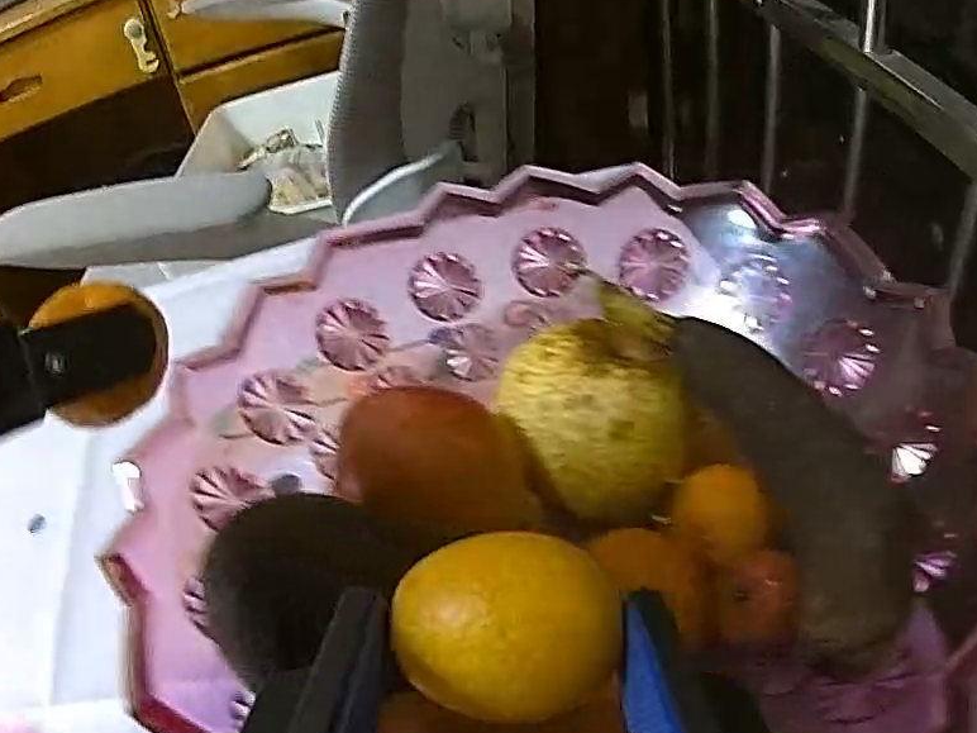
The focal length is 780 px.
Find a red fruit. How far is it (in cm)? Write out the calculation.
Pixel: (427, 457)
Opposite edges: (335, 482), (526, 447)
Size in the image = √((526 - 335)² + (482 - 447)²) = 194 px
Real size ≈ 5.8 cm
Distance = focal length × real size / size in the image = 780 × 5.8 / 194 = 23.3 cm
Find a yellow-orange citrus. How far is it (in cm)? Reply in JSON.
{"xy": [505, 624], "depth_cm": 10.7}
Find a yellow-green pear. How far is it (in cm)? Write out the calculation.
Pixel: (599, 413)
Opposite edges: (542, 330), (674, 484)
Size in the image = √((674 - 542)² + (484 - 330)²) = 203 px
Real size ≈ 6.6 cm
Distance = focal length × real size / size in the image = 780 × 6.6 / 203 = 25.4 cm
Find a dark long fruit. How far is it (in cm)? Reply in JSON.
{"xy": [800, 471], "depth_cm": 21.6}
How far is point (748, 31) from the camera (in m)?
0.535
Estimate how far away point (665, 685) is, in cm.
9.2
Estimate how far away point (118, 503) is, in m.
0.314
